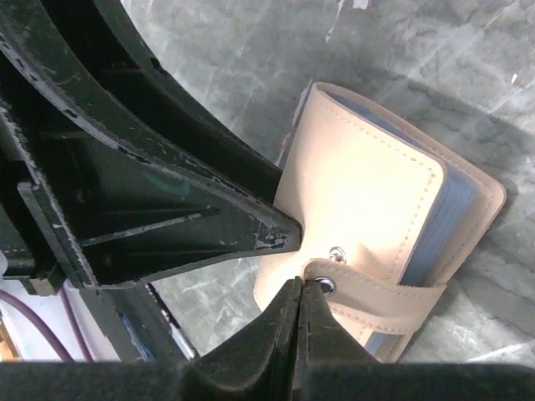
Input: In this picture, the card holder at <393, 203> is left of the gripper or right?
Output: Confirmed: right.
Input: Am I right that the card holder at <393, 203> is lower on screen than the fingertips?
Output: No.
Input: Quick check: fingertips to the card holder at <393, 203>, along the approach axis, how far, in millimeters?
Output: 15 millimeters.
